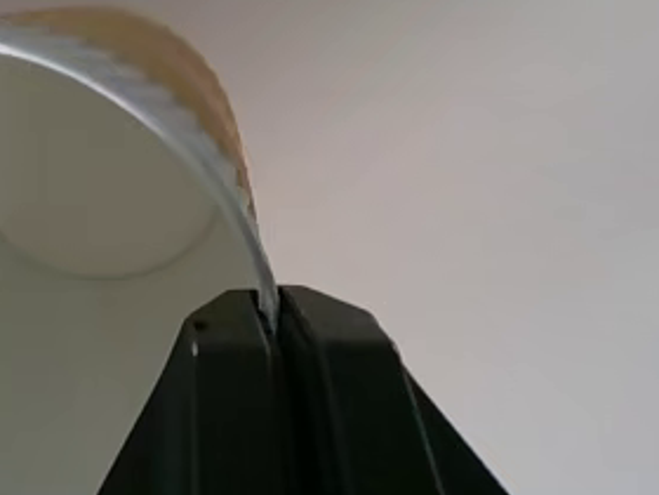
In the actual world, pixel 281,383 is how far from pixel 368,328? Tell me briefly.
It's about 0.9 cm.
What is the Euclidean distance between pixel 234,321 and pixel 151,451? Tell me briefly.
It comes to 1.8 cm.
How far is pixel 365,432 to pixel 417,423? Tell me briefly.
Roughly 0.5 cm in a straight line.
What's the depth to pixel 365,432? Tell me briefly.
7.0 cm.
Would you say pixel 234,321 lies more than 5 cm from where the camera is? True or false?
True
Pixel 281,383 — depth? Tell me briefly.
Pixel 281,383 sits about 7.8 cm away.
